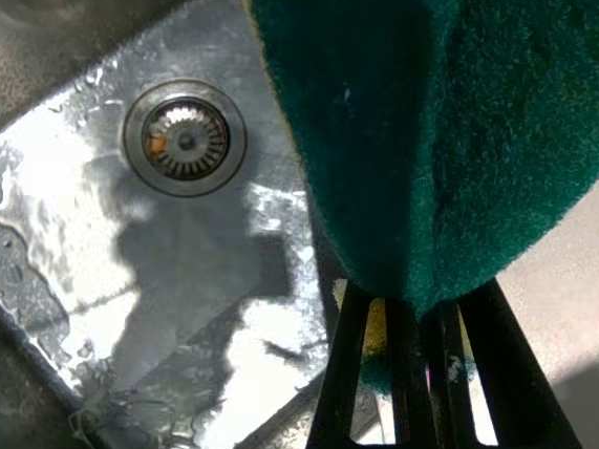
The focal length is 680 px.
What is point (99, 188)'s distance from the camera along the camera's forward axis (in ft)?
2.255

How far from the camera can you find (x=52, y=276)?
0.669 metres

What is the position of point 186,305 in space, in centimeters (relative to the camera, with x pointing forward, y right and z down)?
(67.3, -10.9, 7.9)

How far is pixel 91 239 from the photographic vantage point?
2.226 ft

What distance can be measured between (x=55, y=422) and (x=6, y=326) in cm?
11.6

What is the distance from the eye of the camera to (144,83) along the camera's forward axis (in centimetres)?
70.7

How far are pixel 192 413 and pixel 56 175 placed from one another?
0.264 m

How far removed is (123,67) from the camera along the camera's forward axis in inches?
27.82

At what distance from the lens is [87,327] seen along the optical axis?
66.2 centimetres

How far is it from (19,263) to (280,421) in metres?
0.288

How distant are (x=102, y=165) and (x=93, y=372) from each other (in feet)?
0.656

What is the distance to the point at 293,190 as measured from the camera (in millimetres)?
700

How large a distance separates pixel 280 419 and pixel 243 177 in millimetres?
241

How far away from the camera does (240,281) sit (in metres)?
0.681

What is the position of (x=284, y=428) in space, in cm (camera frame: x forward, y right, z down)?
(65.6, -1.4, 19.7)

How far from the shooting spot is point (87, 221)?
681mm

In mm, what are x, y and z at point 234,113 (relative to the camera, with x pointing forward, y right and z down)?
(710, -65, -111)

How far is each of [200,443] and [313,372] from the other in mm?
124
